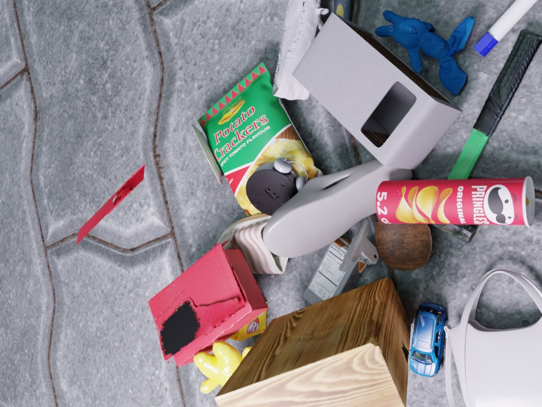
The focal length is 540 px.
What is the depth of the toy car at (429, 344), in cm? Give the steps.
Opposite edges: (432, 303), (424, 376)
Real span ≈ 11.9 cm
Span in the image = sqrt((432 - 424)^2 + (376 - 303)^2) = 73 px
Distance from the camera = focal length * real span / span in the image = 540 * 11.9 / 73 = 88.0 cm
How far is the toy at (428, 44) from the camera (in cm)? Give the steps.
Opposite edges: (375, 31), (471, 31)
Real span ≈ 15.0 cm
Span in the image = 471 - 375 = 96 px
Distance from the camera = focal length * real span / span in the image = 540 * 15.0 / 96 = 84.4 cm
